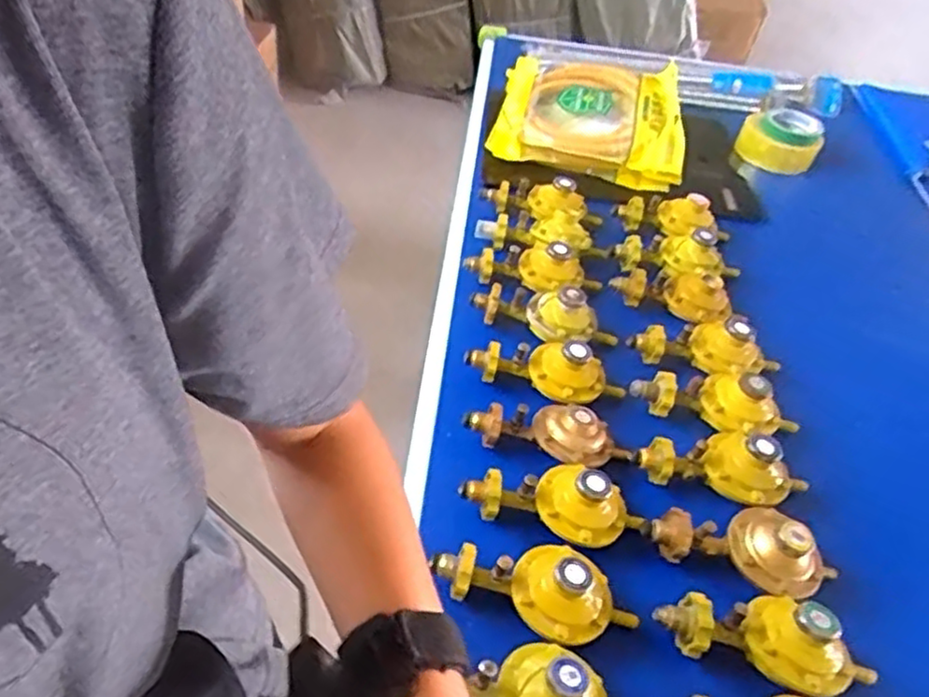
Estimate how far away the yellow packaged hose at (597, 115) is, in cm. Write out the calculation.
Opposite edges: (484, 143), (685, 152)
True size: about 32.8 cm
Apparent size = sqrt((685 - 484)^2 + (152 - 143)^2) = 201 px
Focal length: about 710 px
Depth = focal length * true size / apparent size = 710 * 32.8 / 201 = 115.9 cm
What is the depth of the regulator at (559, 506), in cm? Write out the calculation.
Opposite edges: (473, 480), (647, 527)
True size: about 16.8 cm
Apparent size = sqrt((647 - 473)^2 + (527 - 480)^2) = 180 px
Depth = focal length * true size / apparent size = 710 * 16.8 / 180 = 66.3 cm
